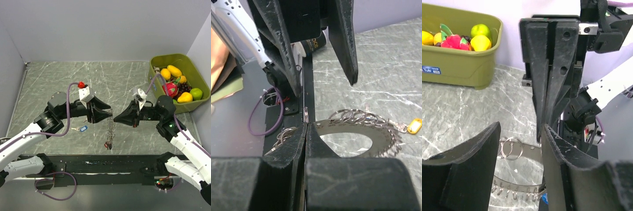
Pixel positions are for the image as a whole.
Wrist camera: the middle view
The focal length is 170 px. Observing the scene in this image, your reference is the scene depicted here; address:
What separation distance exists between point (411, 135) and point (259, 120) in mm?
441

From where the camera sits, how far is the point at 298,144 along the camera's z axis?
9.5 centimetres

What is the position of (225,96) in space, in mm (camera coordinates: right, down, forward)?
(-366, -36, 686)

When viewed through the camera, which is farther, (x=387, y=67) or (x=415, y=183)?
(x=387, y=67)

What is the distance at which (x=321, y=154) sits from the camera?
0.266ft

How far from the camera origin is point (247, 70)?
76.2cm

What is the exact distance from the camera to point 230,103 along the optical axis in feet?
2.15

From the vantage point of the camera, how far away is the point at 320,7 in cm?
16.2

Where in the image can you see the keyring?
[385, 141]

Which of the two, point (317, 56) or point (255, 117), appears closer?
point (255, 117)

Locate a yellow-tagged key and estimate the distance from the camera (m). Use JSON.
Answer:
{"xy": [414, 125], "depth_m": 0.421}

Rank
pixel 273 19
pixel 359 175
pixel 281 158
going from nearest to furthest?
pixel 359 175, pixel 281 158, pixel 273 19

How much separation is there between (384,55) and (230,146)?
59.0 cm

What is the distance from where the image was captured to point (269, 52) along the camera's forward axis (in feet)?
0.55

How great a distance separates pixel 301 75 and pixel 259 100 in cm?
17.8

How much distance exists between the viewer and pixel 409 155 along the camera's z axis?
38.7cm

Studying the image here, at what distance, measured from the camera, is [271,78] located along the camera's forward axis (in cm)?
49.6

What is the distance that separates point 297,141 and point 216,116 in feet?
2.11

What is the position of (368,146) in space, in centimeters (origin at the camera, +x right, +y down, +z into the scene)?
(12.6, 10.1, 42.4)
